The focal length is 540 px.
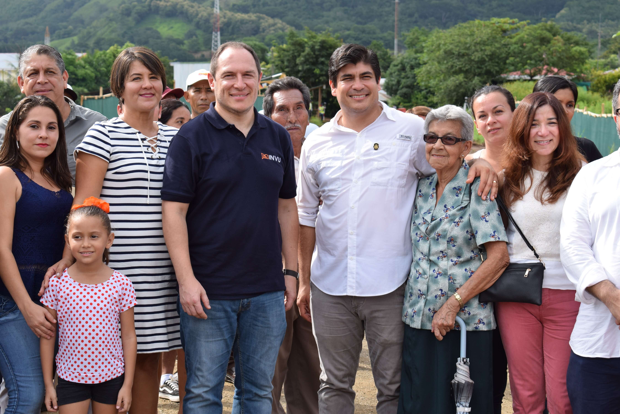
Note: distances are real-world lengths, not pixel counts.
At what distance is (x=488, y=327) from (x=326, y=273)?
0.95 m

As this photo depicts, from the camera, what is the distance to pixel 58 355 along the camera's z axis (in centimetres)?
264

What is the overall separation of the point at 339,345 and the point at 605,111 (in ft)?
60.3

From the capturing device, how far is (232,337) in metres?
2.73

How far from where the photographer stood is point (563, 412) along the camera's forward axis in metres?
2.74

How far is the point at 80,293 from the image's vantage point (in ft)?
8.50

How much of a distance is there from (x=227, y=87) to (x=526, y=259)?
180cm

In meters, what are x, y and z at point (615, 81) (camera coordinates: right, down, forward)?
(17.61, -7.23, 30.84)

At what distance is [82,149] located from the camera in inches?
103

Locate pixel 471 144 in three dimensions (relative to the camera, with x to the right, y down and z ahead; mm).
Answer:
(915, -353, 3031)

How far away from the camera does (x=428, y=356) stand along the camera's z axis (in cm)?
289

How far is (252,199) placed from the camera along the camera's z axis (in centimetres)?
266

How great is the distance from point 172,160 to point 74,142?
1524 millimetres

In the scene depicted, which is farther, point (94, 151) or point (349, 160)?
point (349, 160)

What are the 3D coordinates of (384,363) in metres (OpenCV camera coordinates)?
(0.43, 0.89, 3.06)

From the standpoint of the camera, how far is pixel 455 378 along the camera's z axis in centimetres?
279

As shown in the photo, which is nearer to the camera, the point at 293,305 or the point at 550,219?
the point at 550,219

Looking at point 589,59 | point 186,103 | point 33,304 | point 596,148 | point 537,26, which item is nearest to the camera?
point 33,304

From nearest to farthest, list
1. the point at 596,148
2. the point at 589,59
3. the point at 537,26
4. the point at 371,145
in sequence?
the point at 371,145, the point at 596,148, the point at 537,26, the point at 589,59

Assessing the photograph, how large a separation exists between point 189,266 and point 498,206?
1675 millimetres

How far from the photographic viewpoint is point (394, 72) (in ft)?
170

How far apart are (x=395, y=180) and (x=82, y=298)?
176 cm
